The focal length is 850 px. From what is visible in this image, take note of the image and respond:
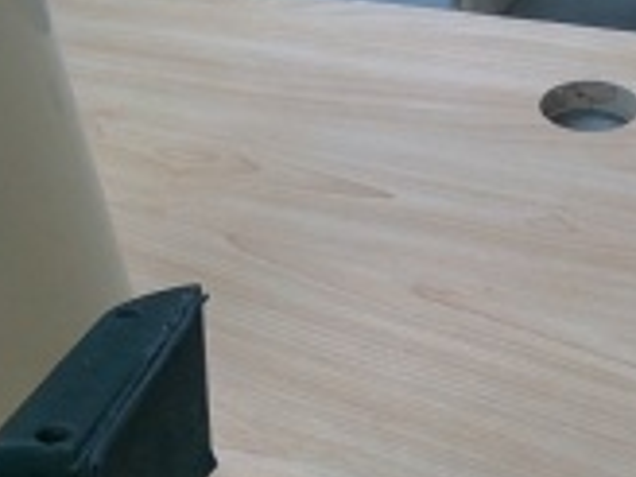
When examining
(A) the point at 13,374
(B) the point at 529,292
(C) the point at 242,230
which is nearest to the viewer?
(A) the point at 13,374

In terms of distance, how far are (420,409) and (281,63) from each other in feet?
0.89

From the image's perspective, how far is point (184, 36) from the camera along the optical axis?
543 millimetres

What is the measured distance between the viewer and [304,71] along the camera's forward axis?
485 mm

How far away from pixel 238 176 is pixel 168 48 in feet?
0.52

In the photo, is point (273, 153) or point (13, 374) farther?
point (273, 153)

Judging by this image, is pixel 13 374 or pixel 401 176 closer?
pixel 13 374

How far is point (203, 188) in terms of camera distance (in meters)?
0.41

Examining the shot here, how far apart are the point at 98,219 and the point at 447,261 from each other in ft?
0.59

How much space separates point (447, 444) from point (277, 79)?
0.891ft

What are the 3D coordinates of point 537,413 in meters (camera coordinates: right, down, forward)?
(0.074, 0.059, 0.276)

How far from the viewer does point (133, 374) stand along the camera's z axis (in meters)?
0.08

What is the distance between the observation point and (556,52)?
46.4 centimetres

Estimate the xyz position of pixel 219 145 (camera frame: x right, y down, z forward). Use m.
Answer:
(-0.049, -0.047, 0.436)

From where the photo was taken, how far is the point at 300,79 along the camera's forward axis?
48.0cm

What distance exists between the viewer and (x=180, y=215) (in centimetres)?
39.5

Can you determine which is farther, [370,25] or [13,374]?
[370,25]

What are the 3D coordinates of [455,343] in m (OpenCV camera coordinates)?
(0.051, 0.038, 0.305)

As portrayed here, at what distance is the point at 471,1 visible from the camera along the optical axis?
1645mm

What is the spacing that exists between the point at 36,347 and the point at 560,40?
1.235 feet

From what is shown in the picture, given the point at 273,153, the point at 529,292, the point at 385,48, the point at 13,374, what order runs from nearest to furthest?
the point at 13,374
the point at 529,292
the point at 273,153
the point at 385,48

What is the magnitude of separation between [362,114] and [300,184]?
0.214ft

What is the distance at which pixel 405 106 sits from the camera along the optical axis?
44.0cm
